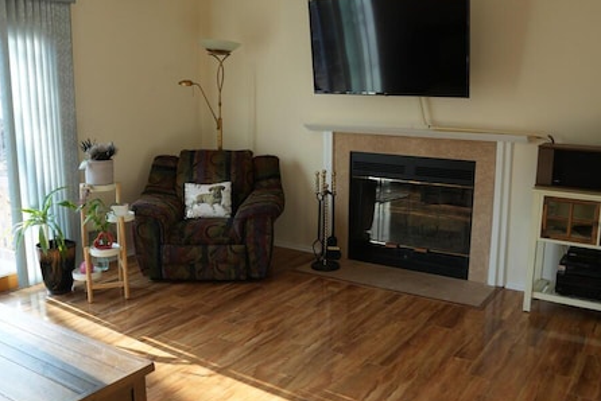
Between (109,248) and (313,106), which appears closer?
(109,248)

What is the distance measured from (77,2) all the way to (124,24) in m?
0.46

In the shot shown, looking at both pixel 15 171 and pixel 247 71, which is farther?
pixel 247 71

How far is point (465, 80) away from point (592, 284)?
5.08 ft

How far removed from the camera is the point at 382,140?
4.79 metres

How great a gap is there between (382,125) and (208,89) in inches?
72.4

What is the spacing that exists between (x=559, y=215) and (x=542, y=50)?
1.13 m

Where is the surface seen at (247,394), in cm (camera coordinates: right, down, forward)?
(-26, 95, 293)

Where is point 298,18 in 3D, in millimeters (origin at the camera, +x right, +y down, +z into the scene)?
(-17, -1509, 5049)

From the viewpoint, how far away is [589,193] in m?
3.65

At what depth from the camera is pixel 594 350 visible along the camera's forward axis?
341 centimetres

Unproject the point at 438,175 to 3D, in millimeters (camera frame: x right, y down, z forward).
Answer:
(1045, -188, 4601)

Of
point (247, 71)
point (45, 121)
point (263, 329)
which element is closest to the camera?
point (263, 329)

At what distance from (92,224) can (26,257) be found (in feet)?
1.70

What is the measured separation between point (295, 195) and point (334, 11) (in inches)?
64.4

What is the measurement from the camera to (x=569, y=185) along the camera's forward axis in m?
3.83

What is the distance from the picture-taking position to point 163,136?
5.46 m

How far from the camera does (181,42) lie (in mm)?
5498

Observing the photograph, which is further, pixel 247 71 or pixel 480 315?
pixel 247 71

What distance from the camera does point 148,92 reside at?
5254 mm

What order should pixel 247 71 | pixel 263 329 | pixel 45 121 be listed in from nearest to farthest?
pixel 263 329 → pixel 45 121 → pixel 247 71

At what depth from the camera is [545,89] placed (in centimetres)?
411

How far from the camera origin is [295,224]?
543 centimetres
